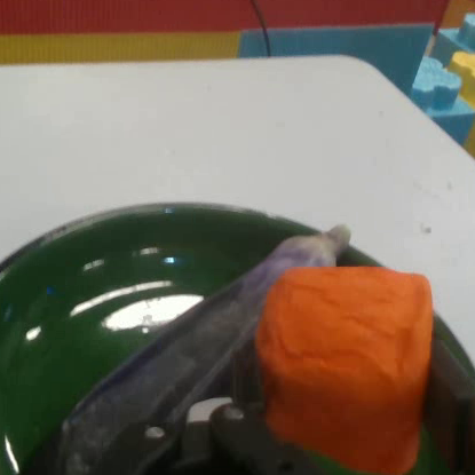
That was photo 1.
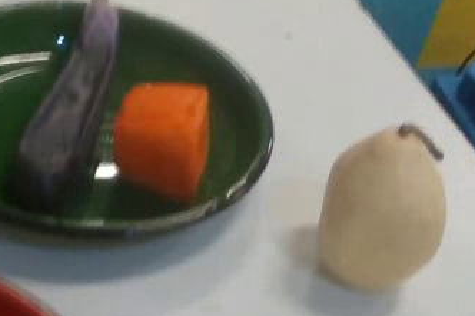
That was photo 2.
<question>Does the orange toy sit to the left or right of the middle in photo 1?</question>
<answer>Right.</answer>
